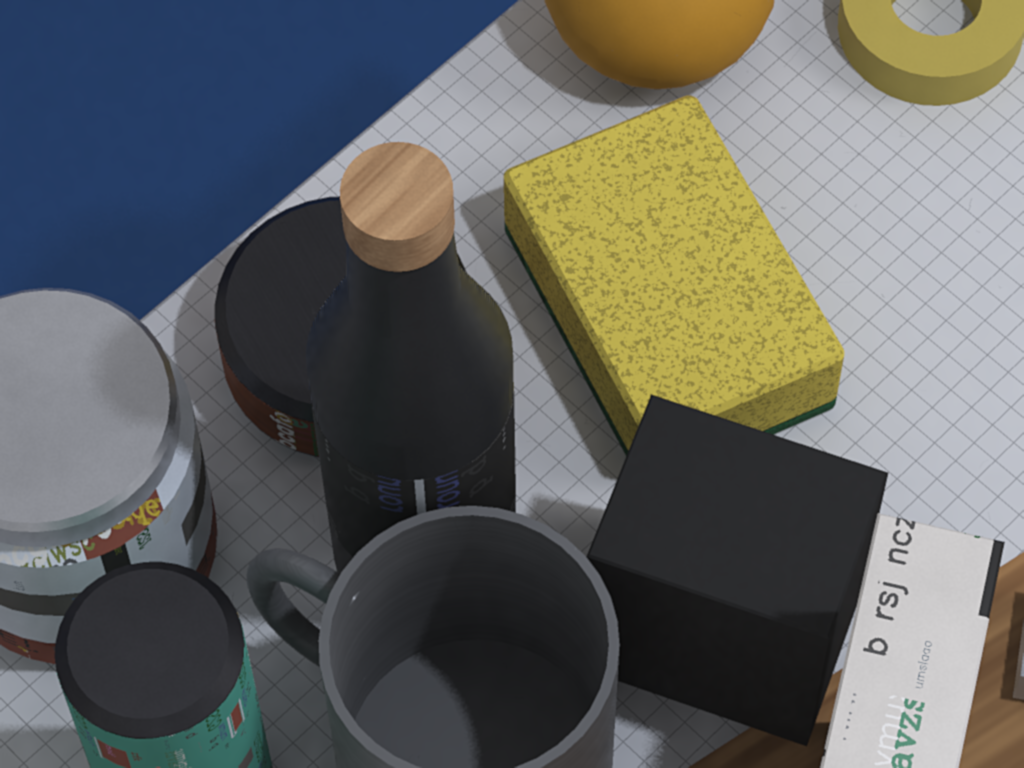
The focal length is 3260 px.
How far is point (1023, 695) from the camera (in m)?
1.035
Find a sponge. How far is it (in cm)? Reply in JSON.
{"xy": [670, 276], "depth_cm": 106.6}
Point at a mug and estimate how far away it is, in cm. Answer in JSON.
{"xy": [456, 644], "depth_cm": 104.5}
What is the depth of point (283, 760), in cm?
103.2
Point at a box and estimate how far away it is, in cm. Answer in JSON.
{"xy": [734, 566], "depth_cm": 96.1}
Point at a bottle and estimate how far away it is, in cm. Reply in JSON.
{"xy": [407, 360], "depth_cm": 90.5}
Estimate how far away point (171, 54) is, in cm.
201.5
